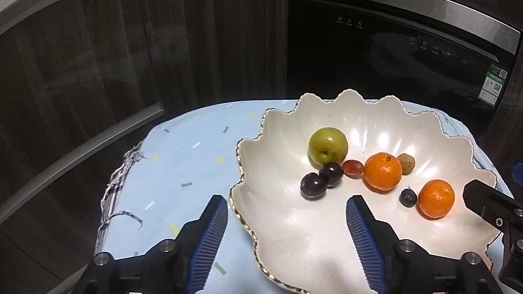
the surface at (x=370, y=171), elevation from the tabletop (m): 0.035
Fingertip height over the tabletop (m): 0.110
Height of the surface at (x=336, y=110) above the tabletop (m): 0.053
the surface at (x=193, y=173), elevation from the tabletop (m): 0.000
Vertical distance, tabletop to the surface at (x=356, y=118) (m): 0.046
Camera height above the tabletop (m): 0.220
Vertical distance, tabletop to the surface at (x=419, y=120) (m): 0.065
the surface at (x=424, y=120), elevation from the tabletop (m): 0.068
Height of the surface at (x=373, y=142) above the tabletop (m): 0.025
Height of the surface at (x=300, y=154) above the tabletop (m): 0.022
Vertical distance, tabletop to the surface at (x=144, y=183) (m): 0.000
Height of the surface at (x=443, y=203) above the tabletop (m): 0.041
